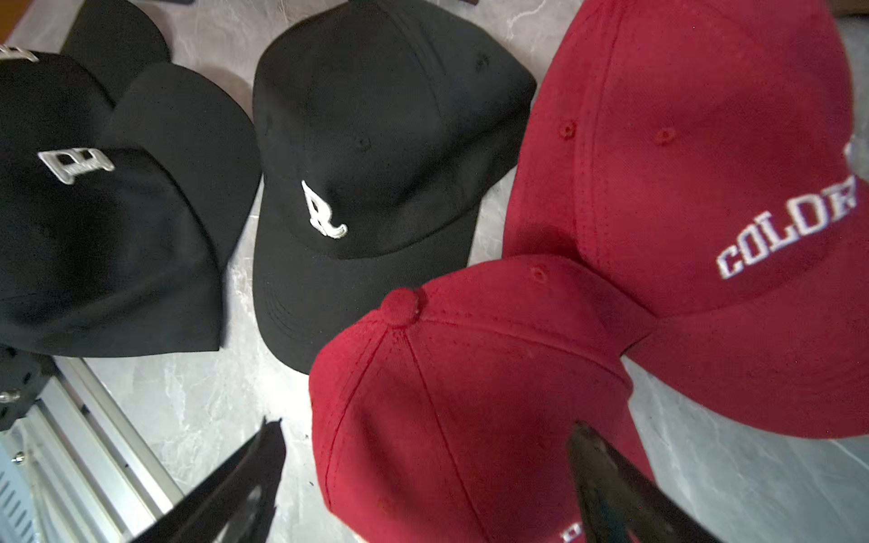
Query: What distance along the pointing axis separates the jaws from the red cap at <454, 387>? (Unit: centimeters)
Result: Around 1.8 centimeters.
